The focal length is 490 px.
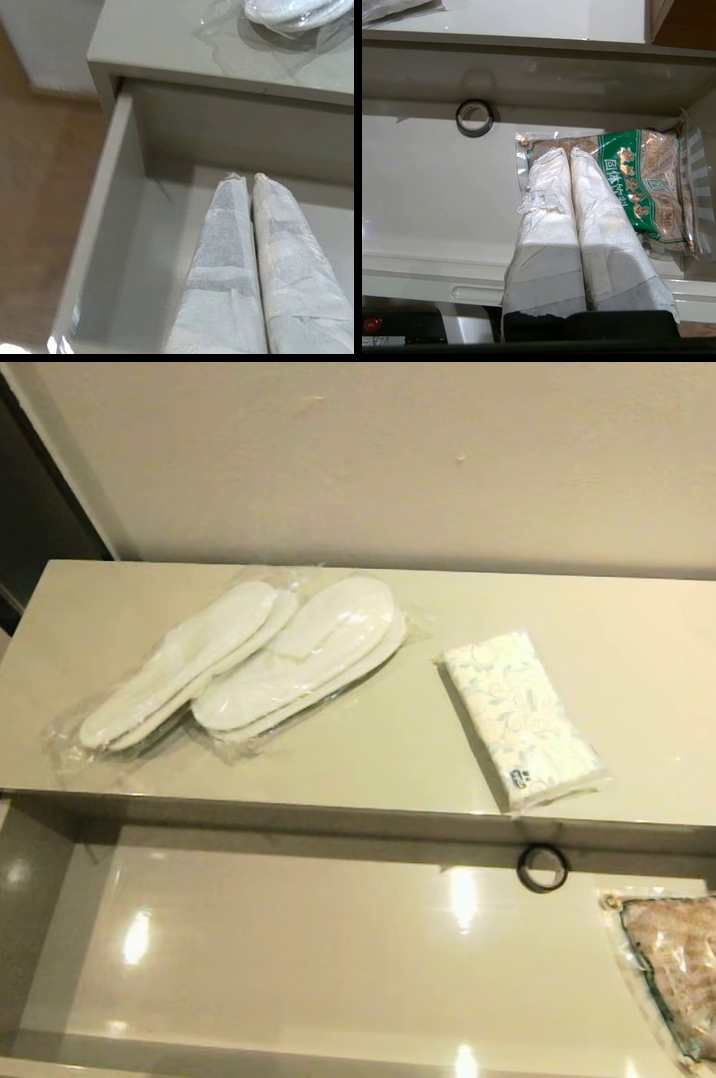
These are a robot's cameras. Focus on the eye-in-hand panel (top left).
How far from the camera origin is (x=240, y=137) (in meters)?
0.579

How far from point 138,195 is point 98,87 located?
159mm

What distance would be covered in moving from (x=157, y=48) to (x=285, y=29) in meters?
0.124

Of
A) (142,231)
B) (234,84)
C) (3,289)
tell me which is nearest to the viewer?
(234,84)

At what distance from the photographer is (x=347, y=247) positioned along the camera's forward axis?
1.968ft

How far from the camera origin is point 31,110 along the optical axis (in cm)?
123.5

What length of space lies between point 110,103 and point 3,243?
64.2 centimetres

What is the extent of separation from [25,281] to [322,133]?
0.735 m

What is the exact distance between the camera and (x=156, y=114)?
1.857 feet

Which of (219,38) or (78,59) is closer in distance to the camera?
(219,38)

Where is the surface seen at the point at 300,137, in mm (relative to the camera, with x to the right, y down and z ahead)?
(138, -43, 546)

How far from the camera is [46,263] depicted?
1.040m

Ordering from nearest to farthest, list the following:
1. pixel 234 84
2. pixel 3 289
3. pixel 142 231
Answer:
pixel 234 84 → pixel 142 231 → pixel 3 289

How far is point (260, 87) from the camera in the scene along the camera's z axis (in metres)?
0.473

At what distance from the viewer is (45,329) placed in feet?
3.187

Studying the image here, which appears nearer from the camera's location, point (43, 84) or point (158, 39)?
point (158, 39)

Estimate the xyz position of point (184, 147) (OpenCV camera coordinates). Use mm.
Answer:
(10, -37, 632)

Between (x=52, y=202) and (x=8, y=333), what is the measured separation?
11.66 inches

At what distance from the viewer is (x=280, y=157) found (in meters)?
0.605

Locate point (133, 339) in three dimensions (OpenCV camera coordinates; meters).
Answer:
(-0.052, 0.191, 0.566)

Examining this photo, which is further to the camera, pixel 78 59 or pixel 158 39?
pixel 78 59

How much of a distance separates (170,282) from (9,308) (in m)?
0.539

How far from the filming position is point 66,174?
114.2 centimetres
